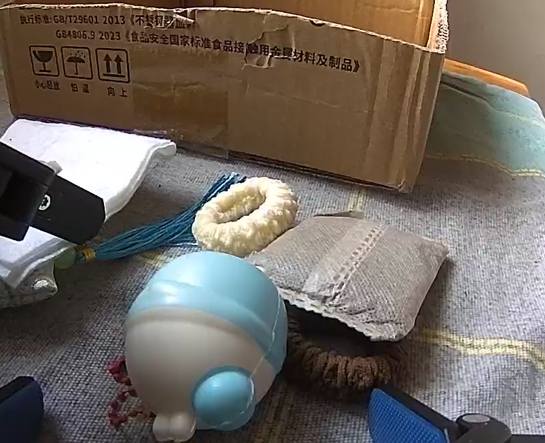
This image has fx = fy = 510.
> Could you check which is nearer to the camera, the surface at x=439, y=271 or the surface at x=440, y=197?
The surface at x=439, y=271.
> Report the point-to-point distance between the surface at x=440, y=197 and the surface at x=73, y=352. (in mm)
About 193 mm.
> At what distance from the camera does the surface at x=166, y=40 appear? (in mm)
About 236 mm.
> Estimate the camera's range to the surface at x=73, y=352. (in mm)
About 155 mm.
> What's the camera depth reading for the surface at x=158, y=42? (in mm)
About 237 mm.
